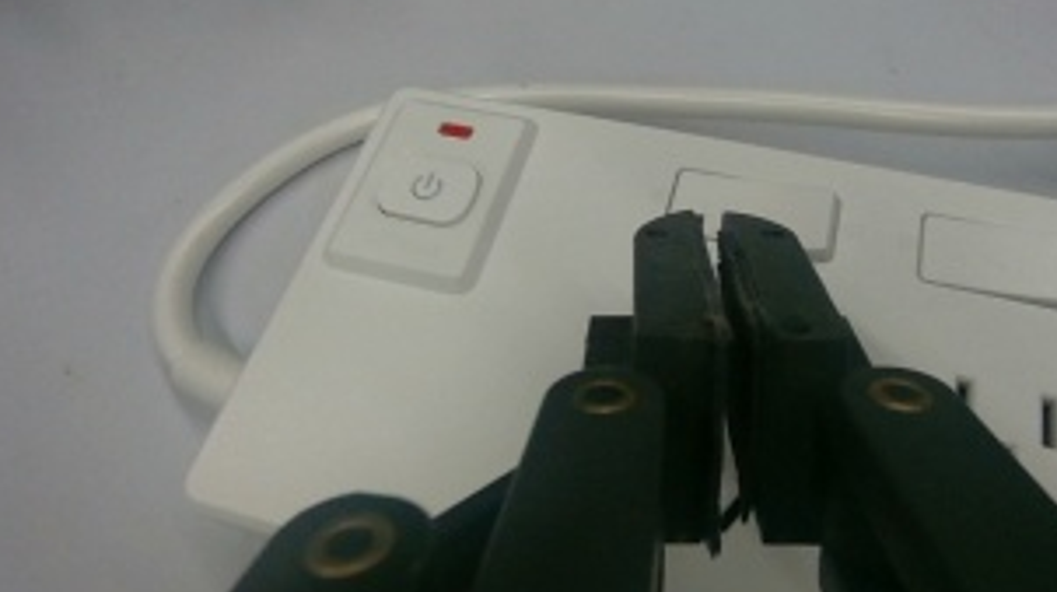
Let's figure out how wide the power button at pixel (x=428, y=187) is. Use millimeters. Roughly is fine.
17 mm
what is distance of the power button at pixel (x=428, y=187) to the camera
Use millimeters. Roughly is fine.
138 mm
